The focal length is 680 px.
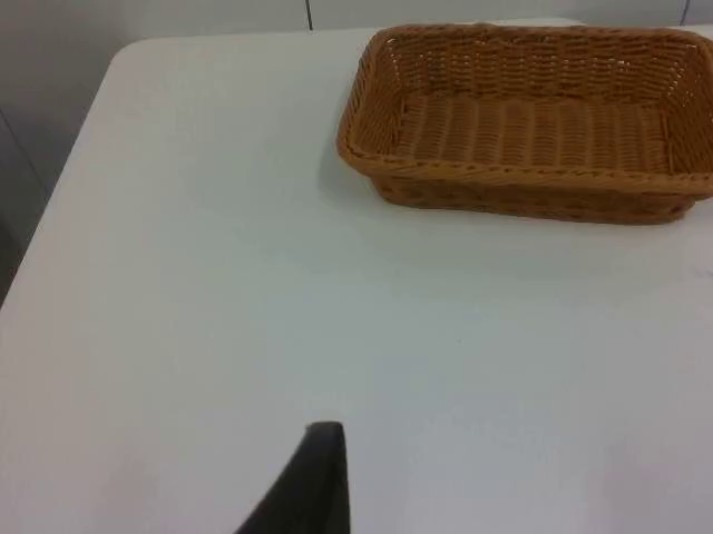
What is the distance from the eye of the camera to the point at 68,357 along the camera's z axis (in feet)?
1.572

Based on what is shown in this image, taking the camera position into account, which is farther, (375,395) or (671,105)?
(671,105)

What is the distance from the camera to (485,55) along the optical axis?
0.630 metres

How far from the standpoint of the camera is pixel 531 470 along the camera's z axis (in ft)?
1.335

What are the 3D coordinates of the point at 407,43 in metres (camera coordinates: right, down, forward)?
(0.043, -0.218, 0.636)

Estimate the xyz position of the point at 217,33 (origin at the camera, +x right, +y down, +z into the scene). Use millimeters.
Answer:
(-160, -276, 771)

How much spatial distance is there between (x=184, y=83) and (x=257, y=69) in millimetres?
77

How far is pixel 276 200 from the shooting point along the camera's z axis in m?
0.579

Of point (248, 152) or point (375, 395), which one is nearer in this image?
point (375, 395)

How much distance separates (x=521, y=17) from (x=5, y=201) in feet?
2.346

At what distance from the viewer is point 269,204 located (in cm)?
57.8

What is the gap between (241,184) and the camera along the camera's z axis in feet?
1.957

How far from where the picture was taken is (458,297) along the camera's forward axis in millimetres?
497

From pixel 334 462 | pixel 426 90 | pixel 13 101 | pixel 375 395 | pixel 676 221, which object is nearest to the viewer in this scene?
pixel 334 462

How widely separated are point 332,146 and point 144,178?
0.170 m

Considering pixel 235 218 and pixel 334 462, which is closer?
pixel 334 462

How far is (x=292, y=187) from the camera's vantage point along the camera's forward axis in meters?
0.590

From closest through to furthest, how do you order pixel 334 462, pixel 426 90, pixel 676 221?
1. pixel 334 462
2. pixel 676 221
3. pixel 426 90

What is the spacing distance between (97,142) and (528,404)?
463 mm

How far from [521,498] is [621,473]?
61 millimetres

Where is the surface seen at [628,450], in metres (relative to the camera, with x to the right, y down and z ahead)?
(0.160, 0.102, 0.413)

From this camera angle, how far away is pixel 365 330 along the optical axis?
482 mm

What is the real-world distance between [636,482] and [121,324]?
0.357m
